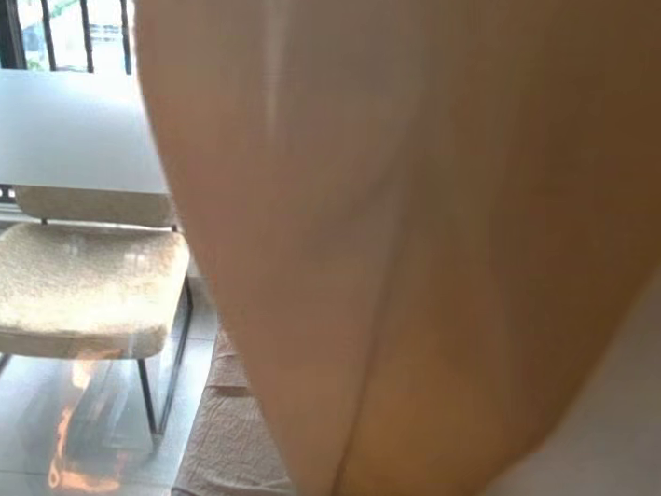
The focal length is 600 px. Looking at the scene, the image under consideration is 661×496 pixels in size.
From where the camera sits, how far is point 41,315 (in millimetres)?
1280

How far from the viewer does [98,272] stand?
1.409 metres

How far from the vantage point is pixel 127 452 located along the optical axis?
1.408 metres

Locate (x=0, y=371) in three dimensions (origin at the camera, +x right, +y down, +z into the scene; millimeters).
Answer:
(-928, 351, 1576)

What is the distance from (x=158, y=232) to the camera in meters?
1.494

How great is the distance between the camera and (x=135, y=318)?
1.291 m

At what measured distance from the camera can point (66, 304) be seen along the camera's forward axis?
51.89 inches

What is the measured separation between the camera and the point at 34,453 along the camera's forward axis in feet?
4.522

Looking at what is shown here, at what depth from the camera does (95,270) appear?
141.2 centimetres

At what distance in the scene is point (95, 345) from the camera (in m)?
1.247

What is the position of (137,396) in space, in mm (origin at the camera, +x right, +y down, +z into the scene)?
(-515, 402, 1547)
